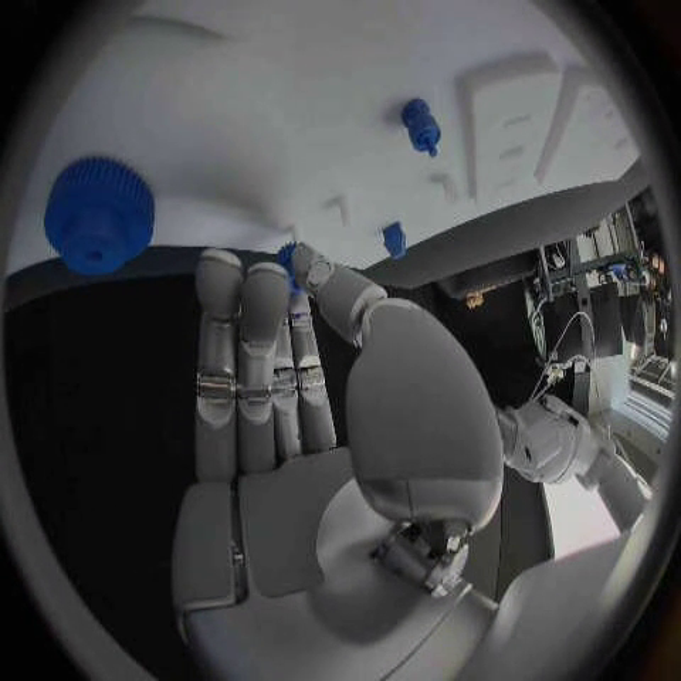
[request] Work out how far the point at (348, 251) is from the camera's viewpoint.
[reply] 0.206 meters
[request] I'd like the distance from the camera to the point at (237, 226).
[reply] 0.111 meters
[request] distance from camera to the point at (371, 172)?
[reply] 0.095 meters
[request] depth check: the point at (206, 197) beyond the point at (342, 233)? True or false?
[reply] false
